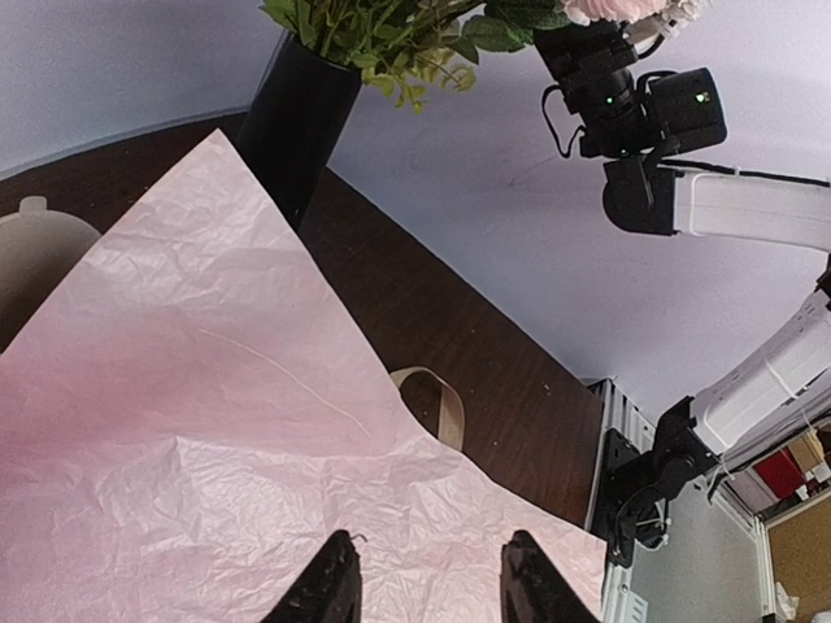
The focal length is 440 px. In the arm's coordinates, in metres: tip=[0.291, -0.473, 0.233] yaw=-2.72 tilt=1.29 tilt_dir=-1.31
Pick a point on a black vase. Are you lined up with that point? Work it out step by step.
Black vase: at (304, 103)
Going straight down, the gripper lands at: (259, 620)
Error right in the picture ≈ -0.099 m, ignoring height (the point only appears right of the landing spot because of the viewpoint)
Error up in the picture ≈ 0.305 m
Picture right, in the arm's axes = (cos(yaw), sin(yaw)) = (cos(-2.72), sin(-2.72)) = (-0.912, -0.409)
Picture up, in the arm's axes = (-sin(yaw), cos(yaw)) = (0.409, -0.912)
Move = error right * picture right + error up * picture up = -0.099 * (-0.912, -0.409) + 0.305 * (0.409, -0.912) = (0.215, -0.238) m
Target = tip + move = (0.291, -0.473) + (0.215, -0.238) = (0.506, -0.711) m
Distance to move = sqrt(0.215^2 + (-0.238)^2) = 0.321 m
Lined up (within 0.02 m)? 0.321 >= 0.02, so no
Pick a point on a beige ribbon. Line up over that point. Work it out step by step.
Beige ribbon: at (451, 408)
Going straight down, the gripper lands at: (259, 620)
Error right in the picture ≈ 0.143 m
Error up in the picture ≈ 0.226 m
Picture right, in the arm's axes = (cos(yaw), sin(yaw)) = (cos(-2.72), sin(-2.72)) = (-0.912, -0.409)
Picture up, in the arm's axes = (-sin(yaw), cos(yaw)) = (0.409, -0.912)
Move = error right * picture right + error up * picture up = 0.143 * (-0.912, -0.409) + 0.226 * (0.409, -0.912) = (-0.038, -0.265) m
Target = tip + move = (0.291, -0.473) + (-0.038, -0.265) = (0.253, -0.738) m
Distance to move = sqrt((-0.038)^2 + (-0.265)^2) = 0.268 m
Lined up to begin with (within 0.02 m)? 0.268 >= 0.02, so no
